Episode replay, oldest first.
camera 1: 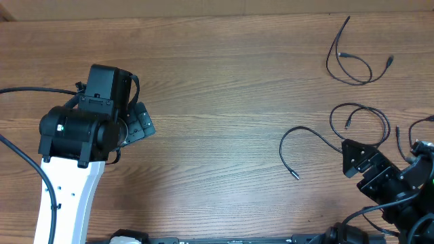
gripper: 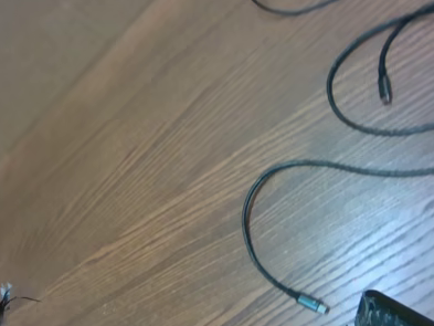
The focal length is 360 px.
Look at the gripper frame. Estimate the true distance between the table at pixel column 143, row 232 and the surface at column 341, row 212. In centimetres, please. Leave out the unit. 27.4
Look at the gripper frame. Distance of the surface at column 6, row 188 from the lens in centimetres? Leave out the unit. 75.9
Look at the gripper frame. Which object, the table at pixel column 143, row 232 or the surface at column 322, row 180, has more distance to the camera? table at pixel column 143, row 232
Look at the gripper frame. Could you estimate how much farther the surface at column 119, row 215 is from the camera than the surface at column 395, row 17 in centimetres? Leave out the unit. 13.5
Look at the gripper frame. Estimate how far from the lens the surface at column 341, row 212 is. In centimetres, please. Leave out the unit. 37.9
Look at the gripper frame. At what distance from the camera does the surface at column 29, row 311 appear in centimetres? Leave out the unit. 59.8
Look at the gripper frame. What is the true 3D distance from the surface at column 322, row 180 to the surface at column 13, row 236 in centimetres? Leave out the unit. 61.7
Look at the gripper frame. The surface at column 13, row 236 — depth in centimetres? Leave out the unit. 69.1
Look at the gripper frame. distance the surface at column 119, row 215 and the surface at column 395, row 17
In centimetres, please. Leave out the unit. 44.3
